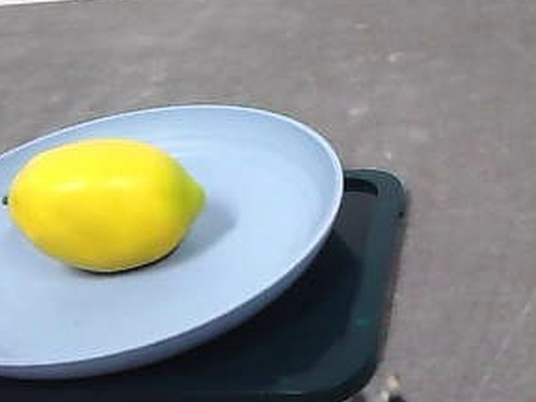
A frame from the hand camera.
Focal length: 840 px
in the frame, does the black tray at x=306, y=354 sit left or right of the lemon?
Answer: right
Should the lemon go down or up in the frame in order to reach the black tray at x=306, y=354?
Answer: down
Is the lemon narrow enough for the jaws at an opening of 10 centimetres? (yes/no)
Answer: yes
